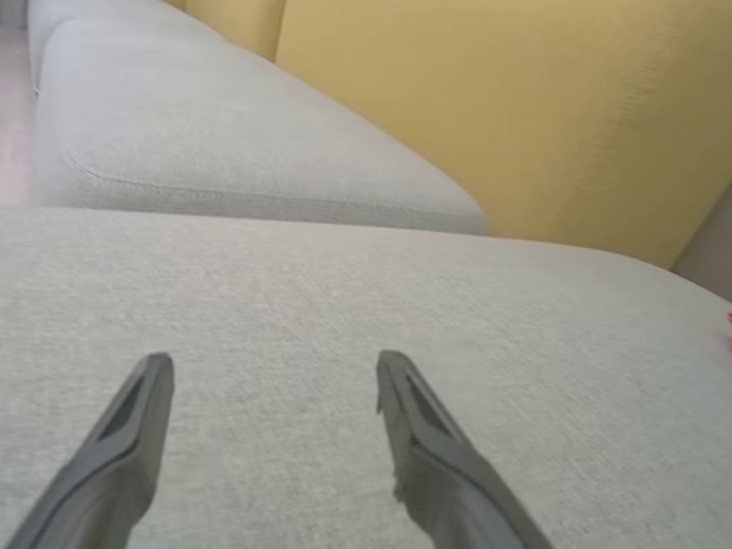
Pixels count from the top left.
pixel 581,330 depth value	13.3 inches
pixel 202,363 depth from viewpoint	7.6 inches
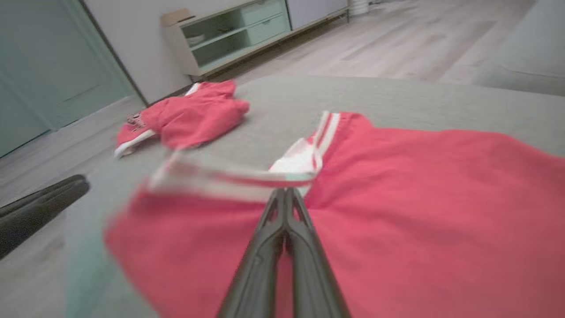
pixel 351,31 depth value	84.4 inches
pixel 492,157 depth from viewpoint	4.1 inches
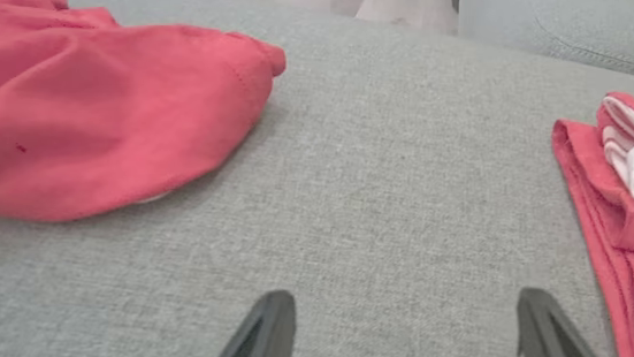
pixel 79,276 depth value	6.6 inches
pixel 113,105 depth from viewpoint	8.0 inches
